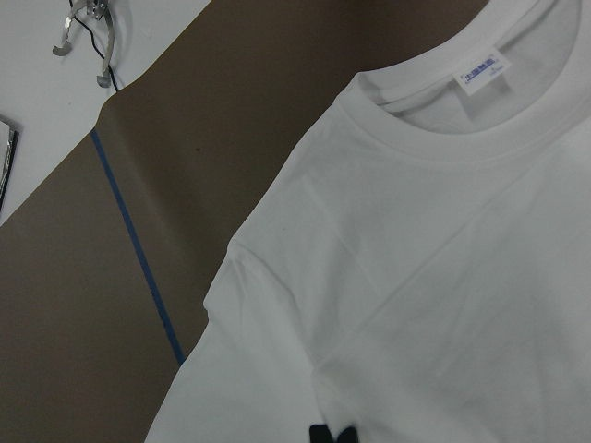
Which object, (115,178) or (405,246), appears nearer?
(405,246)

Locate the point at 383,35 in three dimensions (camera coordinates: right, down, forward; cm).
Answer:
(6.7, -14.3, 33.0)

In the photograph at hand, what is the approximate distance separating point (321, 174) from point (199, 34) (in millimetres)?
201

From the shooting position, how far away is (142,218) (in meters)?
0.453

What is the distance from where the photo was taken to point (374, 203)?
1.074ft

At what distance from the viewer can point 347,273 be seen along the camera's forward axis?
33.6 centimetres

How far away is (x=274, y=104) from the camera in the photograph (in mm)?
376

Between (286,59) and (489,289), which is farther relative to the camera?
(286,59)

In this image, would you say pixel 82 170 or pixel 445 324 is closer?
pixel 445 324

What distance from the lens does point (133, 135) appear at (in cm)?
46.4

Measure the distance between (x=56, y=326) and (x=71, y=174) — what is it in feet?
0.611

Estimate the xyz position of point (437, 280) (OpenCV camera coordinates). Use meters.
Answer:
(0.091, 0.039, 0.276)

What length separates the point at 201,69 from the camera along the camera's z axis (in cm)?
41.9

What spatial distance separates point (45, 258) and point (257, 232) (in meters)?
0.324

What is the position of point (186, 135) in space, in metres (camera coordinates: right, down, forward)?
(-0.111, -0.085, 0.427)

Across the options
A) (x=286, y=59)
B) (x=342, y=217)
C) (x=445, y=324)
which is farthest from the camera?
(x=286, y=59)

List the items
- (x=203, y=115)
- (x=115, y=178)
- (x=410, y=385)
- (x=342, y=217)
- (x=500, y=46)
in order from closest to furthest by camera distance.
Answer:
(x=410, y=385), (x=500, y=46), (x=342, y=217), (x=203, y=115), (x=115, y=178)

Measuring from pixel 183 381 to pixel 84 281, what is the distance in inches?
7.12

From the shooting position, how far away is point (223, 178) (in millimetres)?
402

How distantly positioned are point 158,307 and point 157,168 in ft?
0.473

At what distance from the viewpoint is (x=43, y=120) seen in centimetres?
72.5

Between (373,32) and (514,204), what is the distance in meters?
0.168

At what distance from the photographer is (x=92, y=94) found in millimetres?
664
